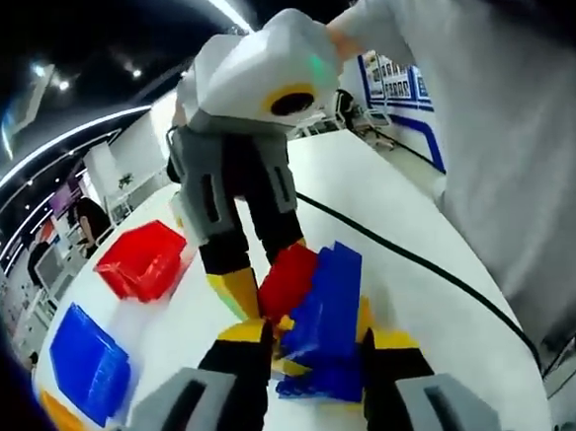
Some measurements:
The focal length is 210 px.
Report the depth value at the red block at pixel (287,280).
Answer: 11.7 cm
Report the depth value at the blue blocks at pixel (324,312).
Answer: 8.3 cm
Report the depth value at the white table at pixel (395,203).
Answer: 27.6 cm
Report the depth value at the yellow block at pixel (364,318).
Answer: 10.1 cm
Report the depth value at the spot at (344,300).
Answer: 9.2 cm
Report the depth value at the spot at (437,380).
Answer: 3.9 cm
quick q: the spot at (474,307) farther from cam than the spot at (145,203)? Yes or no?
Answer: no
